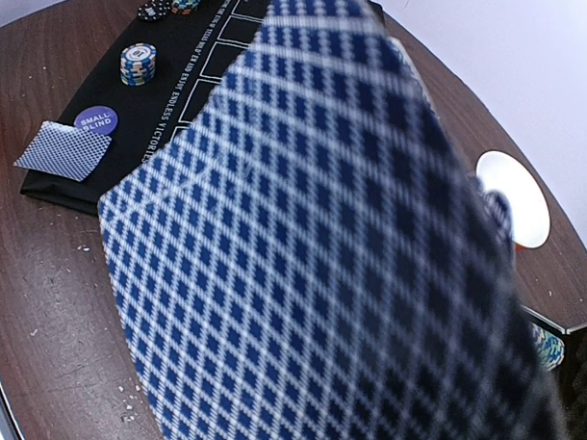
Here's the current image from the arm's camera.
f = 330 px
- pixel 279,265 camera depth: 5 cm
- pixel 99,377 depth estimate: 19 cm
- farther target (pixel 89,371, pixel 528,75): pixel 528,75
